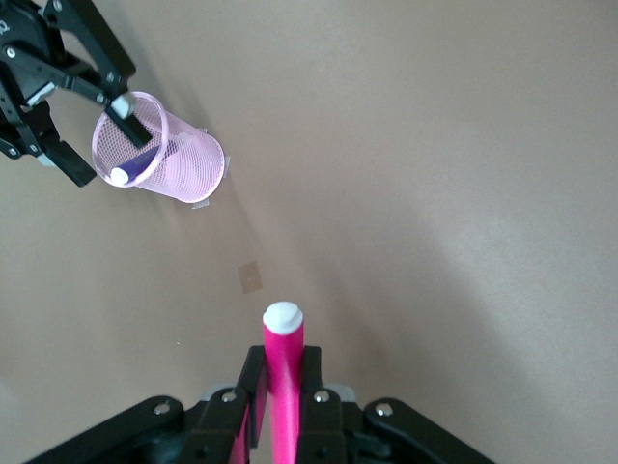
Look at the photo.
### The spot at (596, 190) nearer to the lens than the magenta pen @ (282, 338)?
no

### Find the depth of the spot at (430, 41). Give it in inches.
Looks like 13.7 inches.

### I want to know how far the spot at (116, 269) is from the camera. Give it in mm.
About 450 millimetres from the camera.

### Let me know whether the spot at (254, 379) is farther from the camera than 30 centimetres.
no

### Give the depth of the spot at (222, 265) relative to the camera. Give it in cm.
I'd estimate 40.0 centimetres.

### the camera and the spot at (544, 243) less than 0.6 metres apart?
yes

